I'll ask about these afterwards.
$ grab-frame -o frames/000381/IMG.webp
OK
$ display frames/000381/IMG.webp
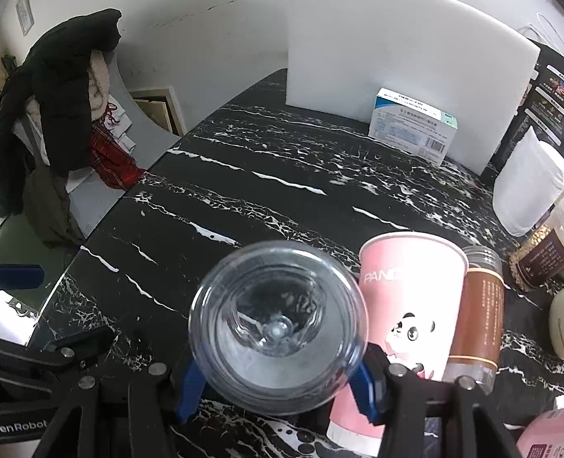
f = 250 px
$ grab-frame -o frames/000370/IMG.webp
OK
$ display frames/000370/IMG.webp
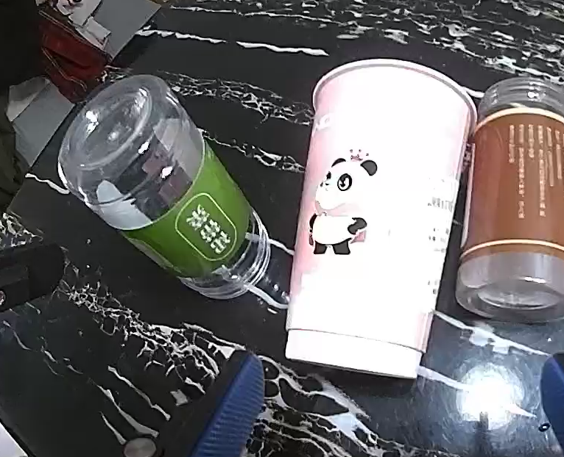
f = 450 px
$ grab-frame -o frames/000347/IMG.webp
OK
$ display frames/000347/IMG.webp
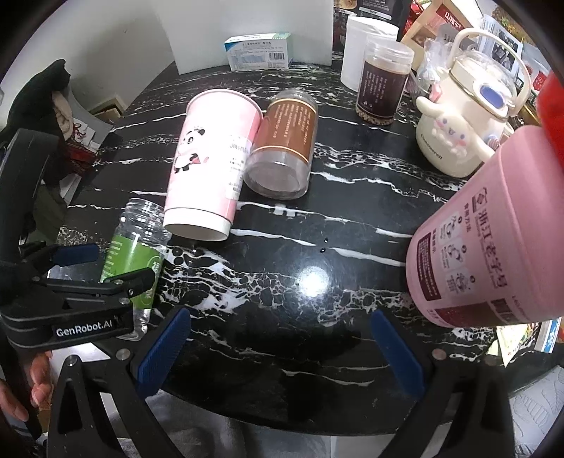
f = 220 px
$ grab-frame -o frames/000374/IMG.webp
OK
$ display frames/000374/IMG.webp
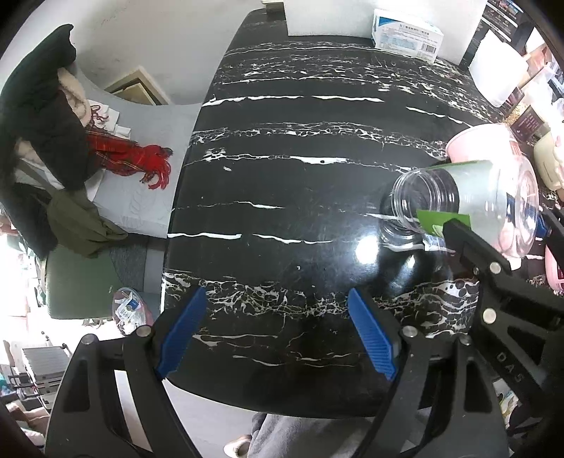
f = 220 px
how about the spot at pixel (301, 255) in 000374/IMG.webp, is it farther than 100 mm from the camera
Yes
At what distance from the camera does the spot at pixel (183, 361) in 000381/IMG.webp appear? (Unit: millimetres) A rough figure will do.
Along the camera's viewing axis, the spot at pixel (183, 361) in 000381/IMG.webp is 78 mm out.
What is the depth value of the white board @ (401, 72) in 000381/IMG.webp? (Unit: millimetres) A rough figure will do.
The depth of the white board @ (401, 72) in 000381/IMG.webp is 281 mm.
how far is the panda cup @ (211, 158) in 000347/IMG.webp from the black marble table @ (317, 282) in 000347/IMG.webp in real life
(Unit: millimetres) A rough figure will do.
The vector from the black marble table @ (317, 282) in 000347/IMG.webp to the panda cup @ (211, 158) in 000347/IMG.webp has a length of 140 mm.
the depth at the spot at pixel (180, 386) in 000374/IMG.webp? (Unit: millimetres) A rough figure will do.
The distance between the lens and the spot at pixel (180, 386) in 000374/IMG.webp is 186 mm.
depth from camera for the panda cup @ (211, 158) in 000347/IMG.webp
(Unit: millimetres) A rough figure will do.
The range from the camera to the panda cup @ (211, 158) in 000347/IMG.webp is 161 mm.
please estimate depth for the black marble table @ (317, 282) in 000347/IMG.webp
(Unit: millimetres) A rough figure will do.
The picture puts the black marble table @ (317, 282) in 000347/IMG.webp at a depth of 191 mm.
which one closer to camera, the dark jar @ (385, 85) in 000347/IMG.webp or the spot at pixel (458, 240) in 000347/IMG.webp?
Looking at the dark jar @ (385, 85) in 000347/IMG.webp and the spot at pixel (458, 240) in 000347/IMG.webp, the camera sits closer to the spot at pixel (458, 240) in 000347/IMG.webp.
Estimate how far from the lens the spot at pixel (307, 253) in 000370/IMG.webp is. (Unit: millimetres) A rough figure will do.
The depth of the spot at pixel (307, 253) in 000370/IMG.webp is 190 mm.
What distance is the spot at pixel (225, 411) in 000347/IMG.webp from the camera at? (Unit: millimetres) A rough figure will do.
Measured from the camera, the spot at pixel (225, 411) in 000347/IMG.webp is 156 mm away.
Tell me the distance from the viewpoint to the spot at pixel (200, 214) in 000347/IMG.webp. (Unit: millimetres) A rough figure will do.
The spot at pixel (200, 214) in 000347/IMG.webp sits 157 mm from the camera.
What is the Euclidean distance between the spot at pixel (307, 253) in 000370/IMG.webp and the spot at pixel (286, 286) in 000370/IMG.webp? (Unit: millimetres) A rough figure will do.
Measured point to point, the spot at pixel (307, 253) in 000370/IMG.webp and the spot at pixel (286, 286) in 000370/IMG.webp are 74 mm apart.
